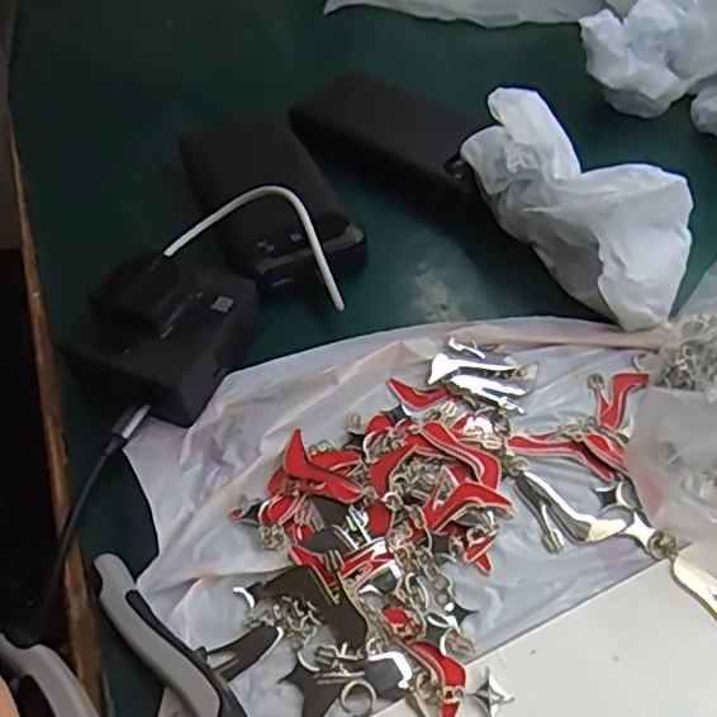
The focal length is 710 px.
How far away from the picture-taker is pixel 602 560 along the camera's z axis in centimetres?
29.3

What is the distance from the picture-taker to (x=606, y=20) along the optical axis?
453 millimetres

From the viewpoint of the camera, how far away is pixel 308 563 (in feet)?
0.948

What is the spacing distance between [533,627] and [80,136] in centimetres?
83.6

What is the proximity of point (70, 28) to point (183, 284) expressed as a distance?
56.4cm

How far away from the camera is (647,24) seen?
17.96 inches

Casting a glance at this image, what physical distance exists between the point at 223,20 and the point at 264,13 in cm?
4.9

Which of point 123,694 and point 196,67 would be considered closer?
point 123,694

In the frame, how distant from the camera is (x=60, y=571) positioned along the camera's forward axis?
0.300m

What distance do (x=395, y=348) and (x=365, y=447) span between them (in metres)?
0.058

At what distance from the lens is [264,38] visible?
2.869 ft

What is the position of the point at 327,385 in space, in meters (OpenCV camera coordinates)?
(-0.015, 0.013, 0.338)

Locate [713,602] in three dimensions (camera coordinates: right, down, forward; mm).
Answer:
(138, 95, 277)

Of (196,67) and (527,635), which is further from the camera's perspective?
(196,67)

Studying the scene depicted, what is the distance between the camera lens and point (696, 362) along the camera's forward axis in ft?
1.085

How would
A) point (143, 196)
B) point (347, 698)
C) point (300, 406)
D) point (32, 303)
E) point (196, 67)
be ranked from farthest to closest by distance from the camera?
point (143, 196) → point (196, 67) → point (32, 303) → point (300, 406) → point (347, 698)

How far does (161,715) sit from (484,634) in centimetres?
12.4

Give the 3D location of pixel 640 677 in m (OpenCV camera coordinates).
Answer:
(0.104, 0.118, 0.263)

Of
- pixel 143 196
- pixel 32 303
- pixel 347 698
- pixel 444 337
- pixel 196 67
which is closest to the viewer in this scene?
pixel 347 698

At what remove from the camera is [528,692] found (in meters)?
0.261

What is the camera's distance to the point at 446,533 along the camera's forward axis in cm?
29.7

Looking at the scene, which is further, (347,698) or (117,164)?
(117,164)

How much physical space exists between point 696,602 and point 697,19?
381 mm
